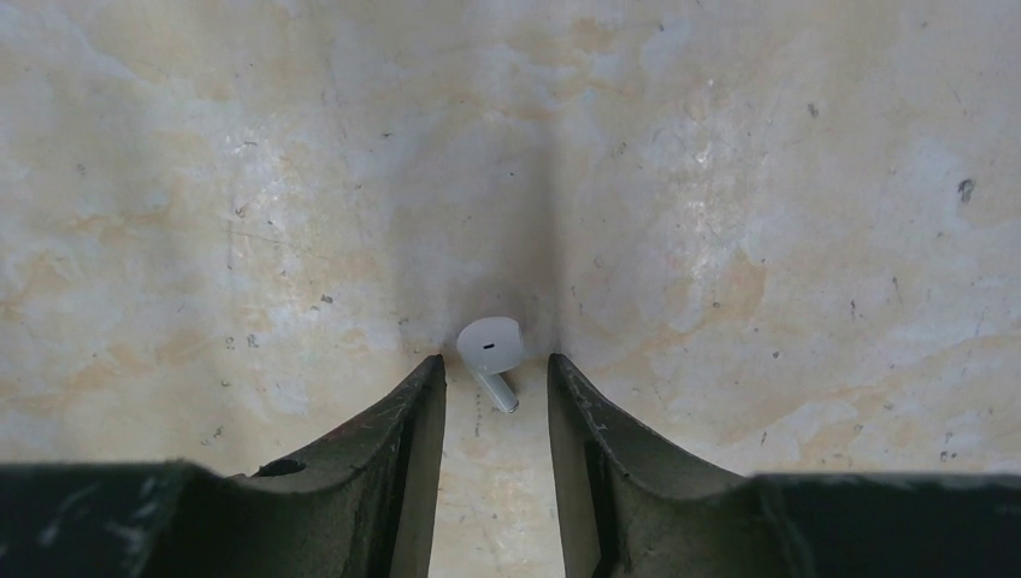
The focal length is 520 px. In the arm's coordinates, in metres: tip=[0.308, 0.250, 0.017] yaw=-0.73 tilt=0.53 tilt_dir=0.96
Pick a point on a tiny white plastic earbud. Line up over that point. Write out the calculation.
Tiny white plastic earbud: pixel (490, 343)
Spot straight below the gripper: (496, 364)
Gap right in the picture ≈ -0.002 m
Gap up in the picture ≈ 0.006 m
Picture right, in the arm's axes = (cos(yaw), sin(yaw)) = (cos(-0.73), sin(-0.73)) = (0.745, -0.667)
Picture up, in the arm's axes = (-sin(yaw), cos(yaw)) = (0.667, 0.745)
Move = gap right × picture right + gap up × picture up = -0.002 × (0.745, -0.667) + 0.006 × (0.667, 0.745) = (0.003, 0.006) m
Target = tip + move = (0.308, 0.250) + (0.003, 0.006) = (0.311, 0.256) m
Distance to move = √(0.003² + 0.006²) = 0.007 m
Lined up to begin with (within 0.02 m)? 0.007 < 0.02, so yes
